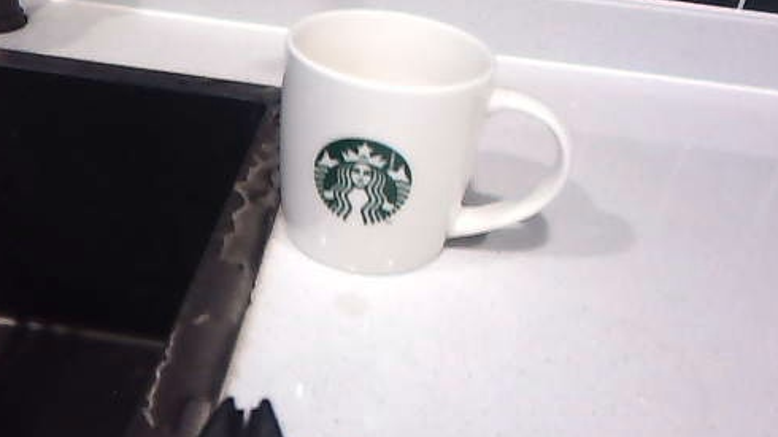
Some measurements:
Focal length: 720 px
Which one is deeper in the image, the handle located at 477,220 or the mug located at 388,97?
handle
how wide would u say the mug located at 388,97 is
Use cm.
12.0
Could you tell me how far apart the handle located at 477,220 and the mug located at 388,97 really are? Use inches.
3.4
